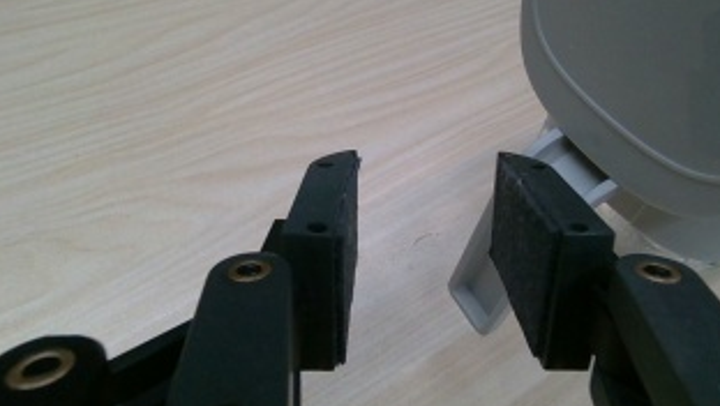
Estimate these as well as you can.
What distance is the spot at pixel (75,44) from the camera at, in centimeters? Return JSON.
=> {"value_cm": 28.0}
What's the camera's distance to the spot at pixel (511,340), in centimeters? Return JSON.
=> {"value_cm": 18.8}
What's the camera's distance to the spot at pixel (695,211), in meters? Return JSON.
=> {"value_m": 0.100}
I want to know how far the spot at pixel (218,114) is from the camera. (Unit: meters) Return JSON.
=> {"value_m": 0.254}
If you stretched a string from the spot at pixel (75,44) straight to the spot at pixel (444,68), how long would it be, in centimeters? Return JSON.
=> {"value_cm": 20.4}
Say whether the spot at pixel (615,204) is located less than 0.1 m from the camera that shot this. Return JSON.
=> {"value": false}
